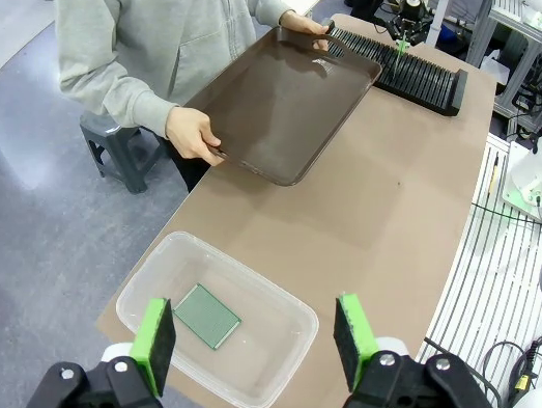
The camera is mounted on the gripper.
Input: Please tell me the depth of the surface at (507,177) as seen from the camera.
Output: 39.0 in
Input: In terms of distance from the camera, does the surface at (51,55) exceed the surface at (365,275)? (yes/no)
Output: Yes
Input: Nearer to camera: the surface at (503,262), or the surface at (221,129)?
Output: The surface at (221,129)
